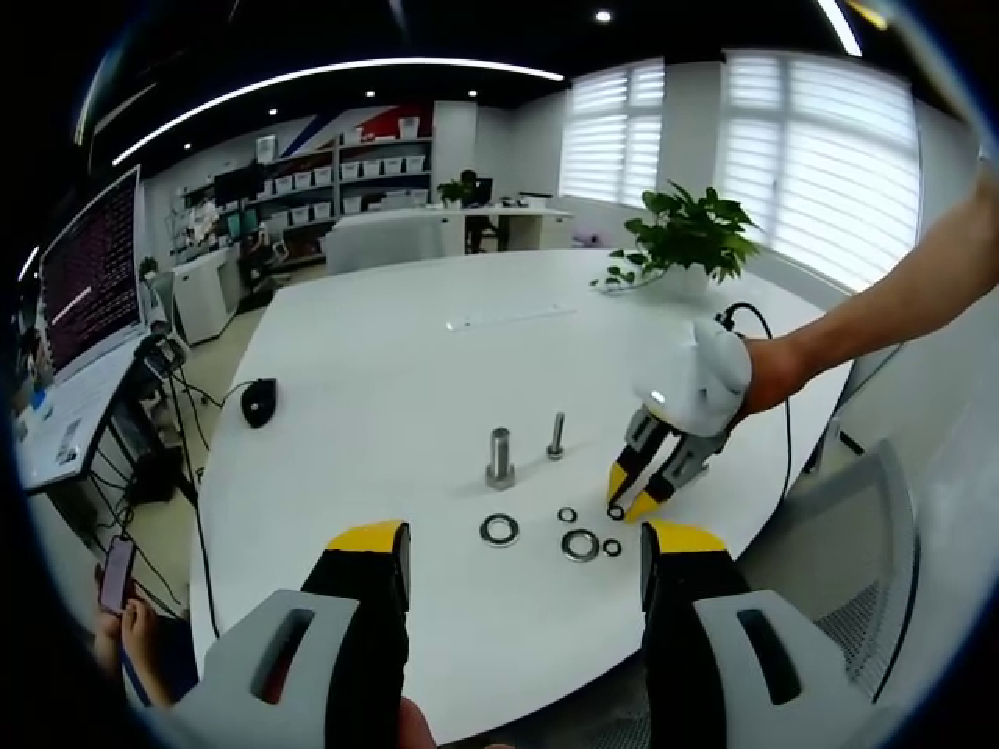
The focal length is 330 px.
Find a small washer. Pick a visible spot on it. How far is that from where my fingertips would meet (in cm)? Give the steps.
Where the fingertips would meet: pixel (524, 536), depth ≈ 11.6 cm
Small washer: pixel (497, 518), depth ≈ 29.9 cm
Ahead = object depth - fingertip depth = 29.9 - 11.6 = 18.3 cm
Right of the fingertips ≈ -2.0 cm
Down from the fingertips ≈ 7.3 cm
Straight-line distance = √(ahead² + right² + down²) = √(18.3² + (-2.0)² + 7.3²) = 19.8 cm
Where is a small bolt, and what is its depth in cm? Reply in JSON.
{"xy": [553, 451], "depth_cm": 36.6}
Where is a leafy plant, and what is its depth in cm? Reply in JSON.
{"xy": [692, 233], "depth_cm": 76.3}
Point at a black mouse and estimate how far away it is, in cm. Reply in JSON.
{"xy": [258, 398], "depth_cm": 37.1}
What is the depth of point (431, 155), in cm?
383.3
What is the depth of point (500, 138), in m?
4.295
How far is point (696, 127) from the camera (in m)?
1.895
